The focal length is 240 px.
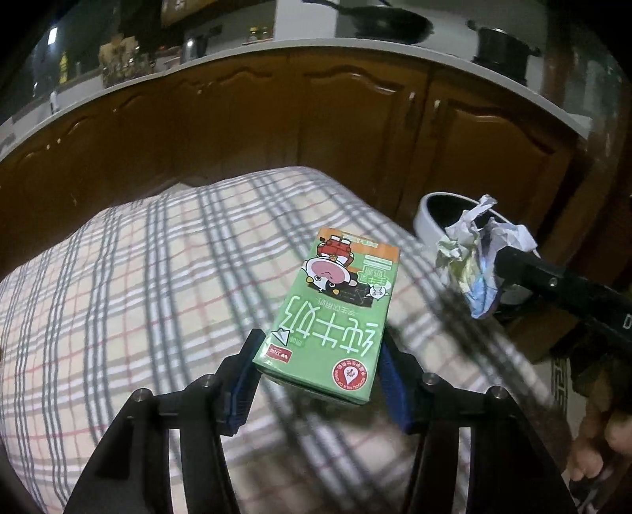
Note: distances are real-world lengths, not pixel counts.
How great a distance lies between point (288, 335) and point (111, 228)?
331 millimetres

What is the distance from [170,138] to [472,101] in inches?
49.62

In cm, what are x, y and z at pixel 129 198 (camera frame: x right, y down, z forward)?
(-93.9, -33.1, 93.2)

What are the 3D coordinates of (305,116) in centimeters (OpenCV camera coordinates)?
(-4.1, -46.3, 67.7)

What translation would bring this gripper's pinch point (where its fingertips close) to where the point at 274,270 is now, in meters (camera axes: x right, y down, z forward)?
(-0.038, -0.030, 0.081)

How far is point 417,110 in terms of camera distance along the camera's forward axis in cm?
50.5

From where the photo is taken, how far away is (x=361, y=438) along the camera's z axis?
0.376 ft

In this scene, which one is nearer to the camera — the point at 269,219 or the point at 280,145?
the point at 269,219

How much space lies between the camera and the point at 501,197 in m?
0.489

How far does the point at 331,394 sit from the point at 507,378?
15.6 cm

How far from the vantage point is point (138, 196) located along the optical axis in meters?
0.972

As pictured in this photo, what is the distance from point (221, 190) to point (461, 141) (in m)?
0.555

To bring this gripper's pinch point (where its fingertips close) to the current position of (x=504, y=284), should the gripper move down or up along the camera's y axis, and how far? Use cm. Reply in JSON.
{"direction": "up", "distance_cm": 2.4}

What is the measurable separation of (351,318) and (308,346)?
0.020 m

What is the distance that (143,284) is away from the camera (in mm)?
191

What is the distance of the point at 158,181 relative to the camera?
40.80 inches

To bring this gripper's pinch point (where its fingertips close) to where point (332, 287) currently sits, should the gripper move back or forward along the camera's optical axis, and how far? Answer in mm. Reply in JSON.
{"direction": "back", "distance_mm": 27}

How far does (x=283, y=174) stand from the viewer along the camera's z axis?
0.329m

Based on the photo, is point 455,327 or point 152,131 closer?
point 455,327

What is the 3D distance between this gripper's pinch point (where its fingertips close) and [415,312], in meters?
0.088

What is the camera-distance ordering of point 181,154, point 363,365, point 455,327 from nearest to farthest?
point 363,365
point 455,327
point 181,154

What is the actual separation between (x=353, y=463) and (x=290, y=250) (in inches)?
7.18

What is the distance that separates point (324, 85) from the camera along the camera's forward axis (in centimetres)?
58.2

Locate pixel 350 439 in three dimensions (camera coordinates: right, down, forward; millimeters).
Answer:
(18, 99, 114)

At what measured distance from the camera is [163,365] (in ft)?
0.459

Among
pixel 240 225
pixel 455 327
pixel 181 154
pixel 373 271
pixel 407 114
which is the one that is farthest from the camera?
pixel 181 154

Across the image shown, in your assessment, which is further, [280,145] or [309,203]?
[280,145]
